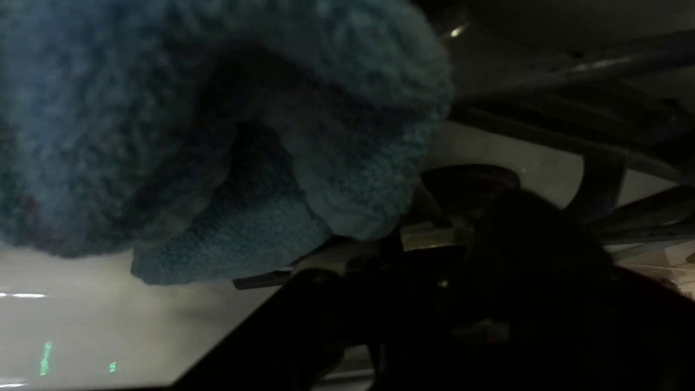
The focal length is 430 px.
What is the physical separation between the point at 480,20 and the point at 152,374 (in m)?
0.346

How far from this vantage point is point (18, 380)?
308 mm

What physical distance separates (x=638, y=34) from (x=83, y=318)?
0.361 meters

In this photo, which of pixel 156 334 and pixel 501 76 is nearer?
pixel 501 76

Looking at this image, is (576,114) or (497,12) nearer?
(497,12)

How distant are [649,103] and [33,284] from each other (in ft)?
1.201

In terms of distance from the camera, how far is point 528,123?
0.154 metres

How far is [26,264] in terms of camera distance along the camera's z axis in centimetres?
29.0

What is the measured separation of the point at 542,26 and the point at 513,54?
0.43 inches

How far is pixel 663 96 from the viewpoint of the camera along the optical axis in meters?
0.157

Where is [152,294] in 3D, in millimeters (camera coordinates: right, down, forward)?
(-143, 73, 323)

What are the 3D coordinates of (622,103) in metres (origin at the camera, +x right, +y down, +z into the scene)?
(0.100, -0.034, 0.155)

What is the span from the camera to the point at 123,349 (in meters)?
0.331

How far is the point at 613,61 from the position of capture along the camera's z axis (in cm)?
12.3

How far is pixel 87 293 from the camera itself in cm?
31.2

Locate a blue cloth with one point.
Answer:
(158, 124)

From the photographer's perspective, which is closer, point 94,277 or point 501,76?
point 501,76

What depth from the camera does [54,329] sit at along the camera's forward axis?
311mm
